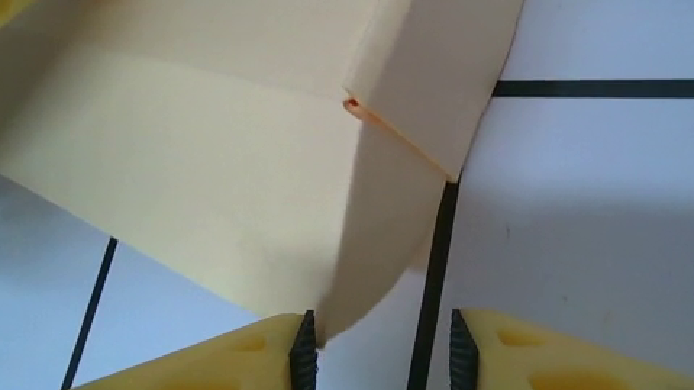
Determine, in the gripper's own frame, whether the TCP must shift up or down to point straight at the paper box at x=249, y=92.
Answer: Up.
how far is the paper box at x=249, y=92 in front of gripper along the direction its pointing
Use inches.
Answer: 1.3 in.
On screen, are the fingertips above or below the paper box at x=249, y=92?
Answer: Below.
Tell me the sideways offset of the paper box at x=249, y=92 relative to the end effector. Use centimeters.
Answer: Left: 2.5 cm.
